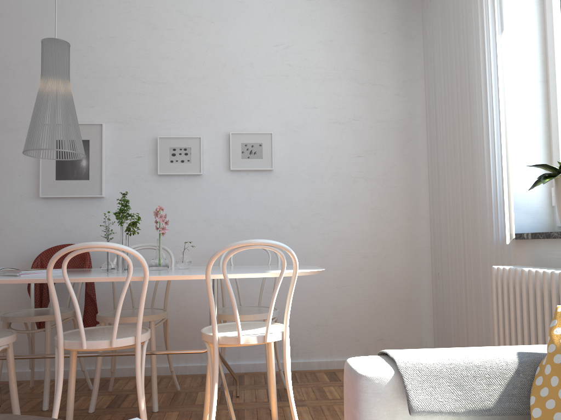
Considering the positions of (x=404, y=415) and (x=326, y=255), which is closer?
(x=404, y=415)

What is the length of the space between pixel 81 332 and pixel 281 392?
142cm

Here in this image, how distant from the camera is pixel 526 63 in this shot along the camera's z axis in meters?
2.57

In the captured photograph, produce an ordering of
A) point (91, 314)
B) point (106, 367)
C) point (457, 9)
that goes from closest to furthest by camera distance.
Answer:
1. point (457, 9)
2. point (91, 314)
3. point (106, 367)

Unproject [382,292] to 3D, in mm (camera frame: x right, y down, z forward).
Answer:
(744, 542, 3557)

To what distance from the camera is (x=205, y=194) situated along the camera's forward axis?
3.50 metres

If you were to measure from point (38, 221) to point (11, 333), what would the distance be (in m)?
1.37

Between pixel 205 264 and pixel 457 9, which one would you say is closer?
pixel 457 9

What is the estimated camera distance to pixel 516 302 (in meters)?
2.09

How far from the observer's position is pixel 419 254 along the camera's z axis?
3593 mm

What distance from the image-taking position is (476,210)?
8.98 feet

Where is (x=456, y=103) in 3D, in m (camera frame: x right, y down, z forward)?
(1.08, -0.71, 3.00)

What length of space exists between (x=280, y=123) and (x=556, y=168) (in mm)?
1943

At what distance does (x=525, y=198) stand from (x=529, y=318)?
761mm

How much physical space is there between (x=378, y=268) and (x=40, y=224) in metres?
2.43

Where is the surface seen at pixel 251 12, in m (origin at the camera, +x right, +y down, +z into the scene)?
(-0.21, -1.53, 3.60)

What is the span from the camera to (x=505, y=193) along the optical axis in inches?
95.3

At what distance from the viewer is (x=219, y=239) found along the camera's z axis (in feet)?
11.4

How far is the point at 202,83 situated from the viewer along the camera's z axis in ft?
11.6

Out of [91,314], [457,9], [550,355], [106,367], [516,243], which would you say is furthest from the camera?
[106,367]

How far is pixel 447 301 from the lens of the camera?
124 inches

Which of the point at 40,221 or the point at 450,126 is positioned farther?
the point at 40,221

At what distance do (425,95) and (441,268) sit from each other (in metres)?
1.23
